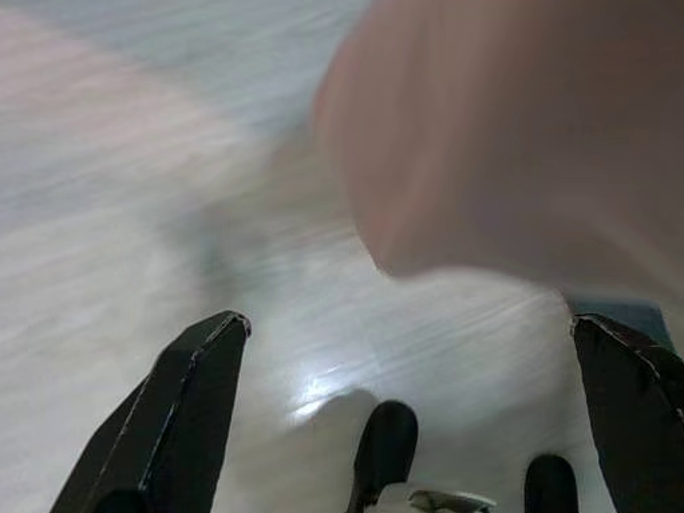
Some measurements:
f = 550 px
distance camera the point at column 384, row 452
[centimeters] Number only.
61.3
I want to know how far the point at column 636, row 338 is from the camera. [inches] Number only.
3.6
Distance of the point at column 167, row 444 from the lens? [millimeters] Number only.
73
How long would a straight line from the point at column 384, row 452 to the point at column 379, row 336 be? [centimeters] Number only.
13.2
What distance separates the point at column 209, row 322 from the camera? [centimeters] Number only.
10.6
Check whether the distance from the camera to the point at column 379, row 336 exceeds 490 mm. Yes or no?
Yes
